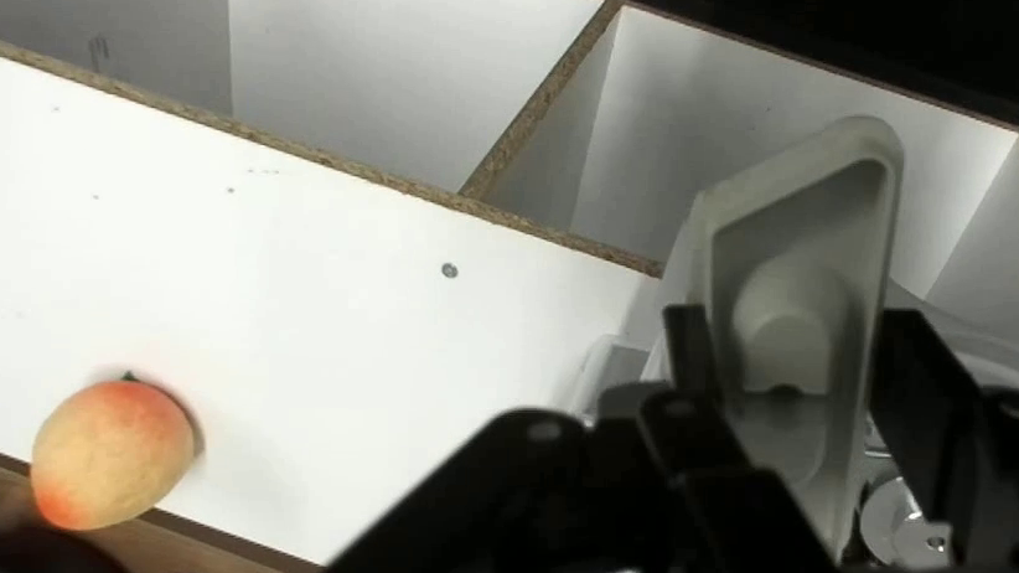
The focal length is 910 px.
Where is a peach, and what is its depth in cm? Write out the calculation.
Pixel: (115, 439)
Edges: (88, 387), (131, 517)
Span in the image = √((131 − 88)² + (517 − 387)²) = 137 px
True span ≈ 7.2 cm
Depth = focal length × true span / span in the image = 910 × 7.2 / 137 = 47.8 cm
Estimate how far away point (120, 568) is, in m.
0.781
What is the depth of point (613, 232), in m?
0.742
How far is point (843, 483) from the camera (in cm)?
17.4
